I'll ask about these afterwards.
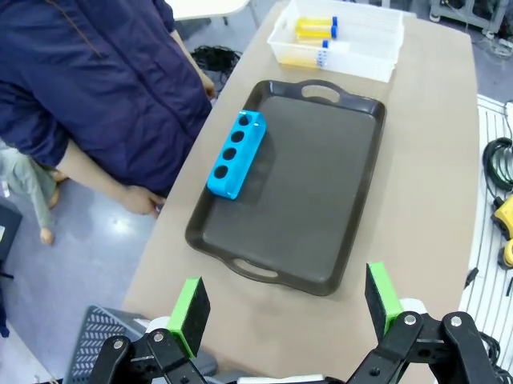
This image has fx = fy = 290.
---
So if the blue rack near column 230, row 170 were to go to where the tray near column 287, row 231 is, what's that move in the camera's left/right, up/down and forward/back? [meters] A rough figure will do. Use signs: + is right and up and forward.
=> [0.10, -0.11, 0.00]
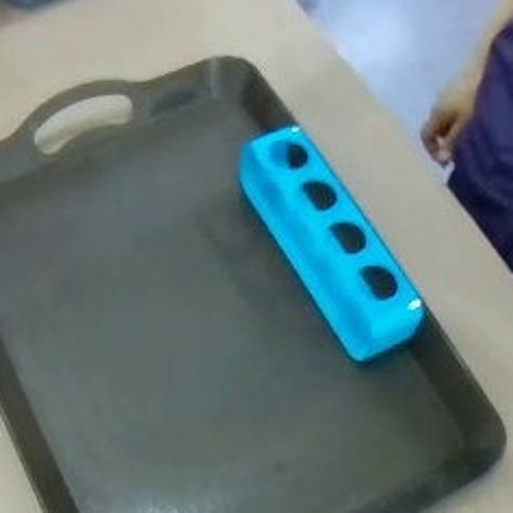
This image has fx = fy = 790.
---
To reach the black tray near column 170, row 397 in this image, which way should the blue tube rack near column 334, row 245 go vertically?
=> down
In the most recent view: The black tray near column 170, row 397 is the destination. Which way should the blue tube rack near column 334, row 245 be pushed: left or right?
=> left
